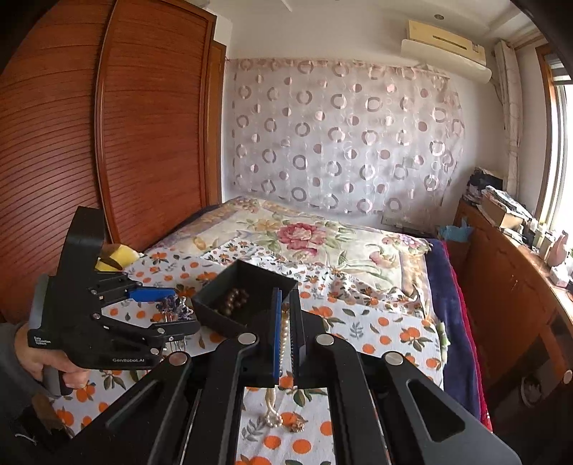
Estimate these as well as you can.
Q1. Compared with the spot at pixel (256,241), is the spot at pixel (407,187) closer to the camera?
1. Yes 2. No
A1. 2. No

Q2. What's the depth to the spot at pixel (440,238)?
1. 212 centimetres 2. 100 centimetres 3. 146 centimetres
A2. 3. 146 centimetres

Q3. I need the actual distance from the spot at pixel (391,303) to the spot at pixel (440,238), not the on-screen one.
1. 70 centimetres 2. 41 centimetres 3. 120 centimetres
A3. 3. 120 centimetres

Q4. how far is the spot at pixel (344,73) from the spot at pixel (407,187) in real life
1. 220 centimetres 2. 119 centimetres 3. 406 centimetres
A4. 2. 119 centimetres

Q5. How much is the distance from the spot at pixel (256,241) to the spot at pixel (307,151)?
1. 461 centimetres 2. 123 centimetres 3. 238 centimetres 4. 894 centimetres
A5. 2. 123 centimetres

